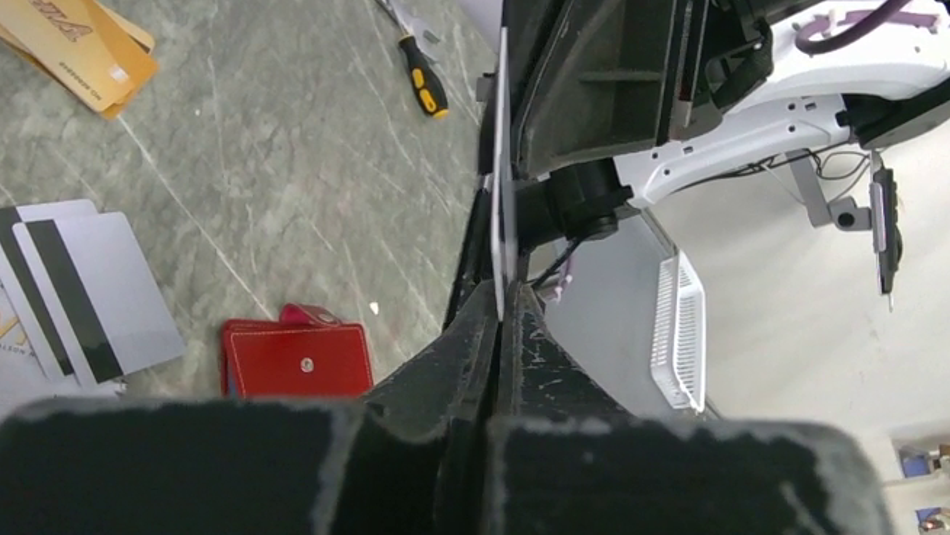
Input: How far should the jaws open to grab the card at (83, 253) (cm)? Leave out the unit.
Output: 5.1
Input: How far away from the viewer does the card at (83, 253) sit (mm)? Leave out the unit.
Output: 312
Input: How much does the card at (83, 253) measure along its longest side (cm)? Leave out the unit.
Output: 8.4
